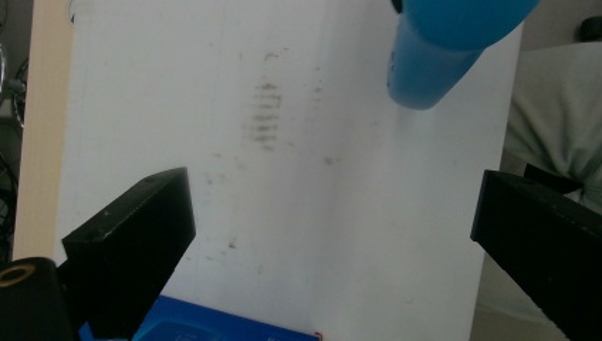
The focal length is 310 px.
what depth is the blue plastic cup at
116 mm
